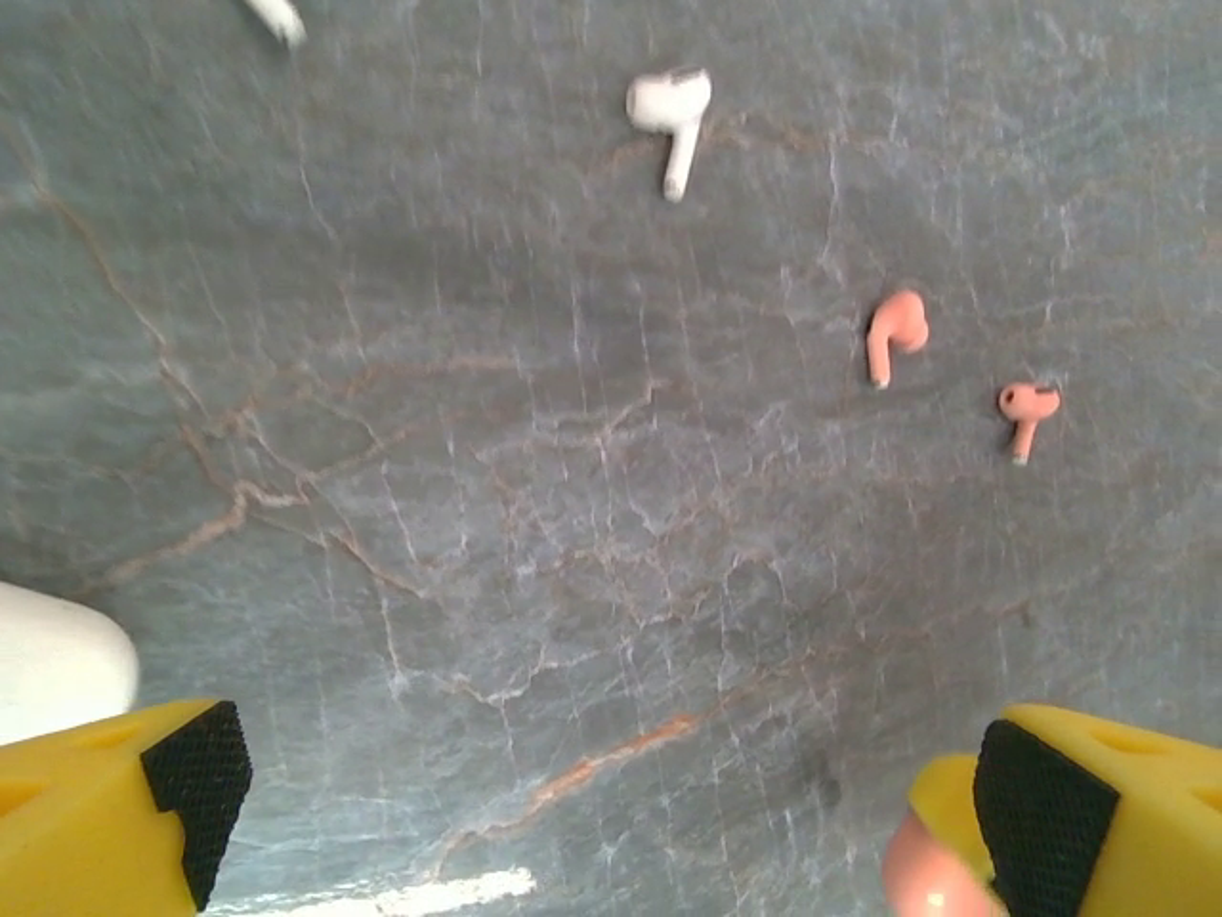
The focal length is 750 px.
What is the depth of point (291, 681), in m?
0.159
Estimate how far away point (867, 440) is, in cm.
25.6
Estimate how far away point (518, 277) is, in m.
0.187
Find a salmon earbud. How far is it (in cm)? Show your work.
Location: (898, 323)
Edge pixels: (869, 361), (923, 302)
Size in pixels = sqrt((923 - 869)^2 + (361 - 302)^2) = 80 px
Physical size: about 2.6 cm
Depth = focal length * physical size / size in pixels = 750 * 2.6 / 80 = 24.4 cm
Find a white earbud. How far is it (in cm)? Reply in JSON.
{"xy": [669, 104], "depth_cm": 19.8}
